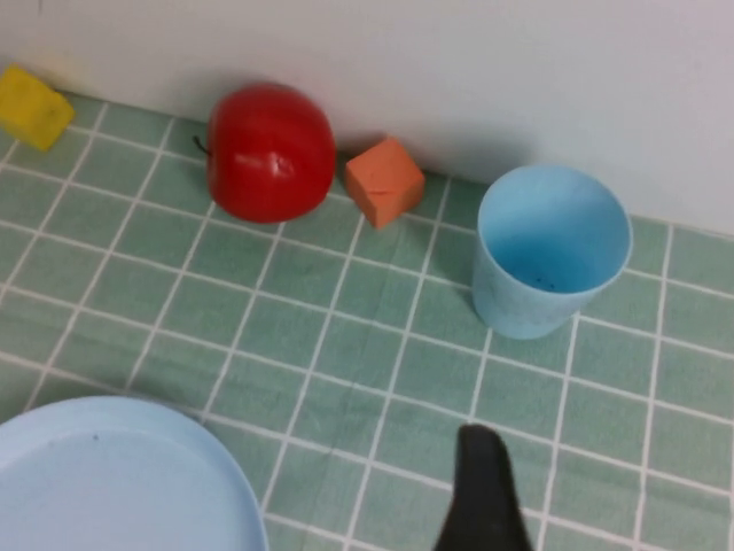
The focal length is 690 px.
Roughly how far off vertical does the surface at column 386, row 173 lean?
85°
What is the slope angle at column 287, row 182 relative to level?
67°
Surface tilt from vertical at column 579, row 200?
2°
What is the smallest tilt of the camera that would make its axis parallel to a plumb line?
30°
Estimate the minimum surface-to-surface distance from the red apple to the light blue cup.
101mm
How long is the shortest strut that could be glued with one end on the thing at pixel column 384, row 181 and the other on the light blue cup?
60mm
